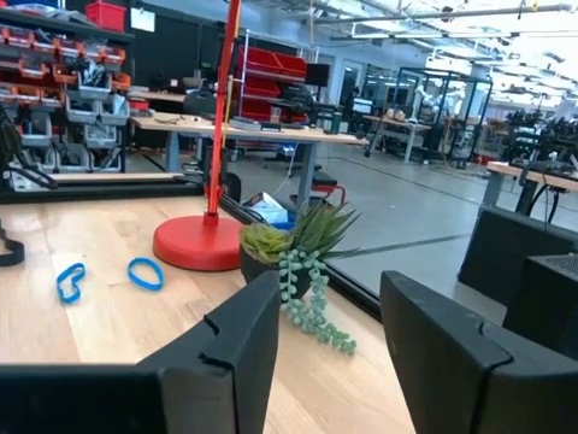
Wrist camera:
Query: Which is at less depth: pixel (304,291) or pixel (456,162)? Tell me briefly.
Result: Going with pixel (304,291).
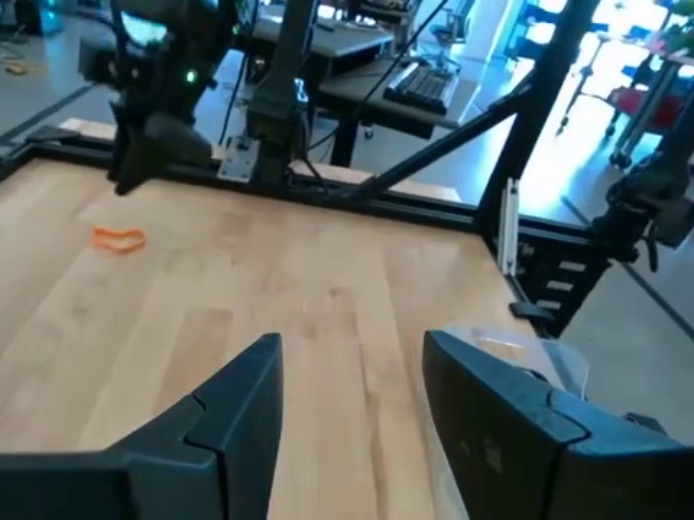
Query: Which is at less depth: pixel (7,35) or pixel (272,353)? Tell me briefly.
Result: Going with pixel (272,353).
